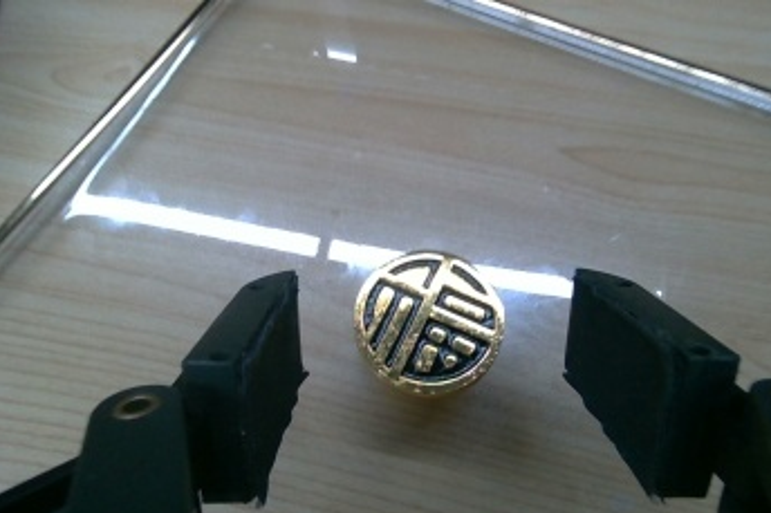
Looking at the round black-and-gold embossed medallion at pixel (429, 308), how wide is it (centimetres)?
I'd put it at 2.7 cm.
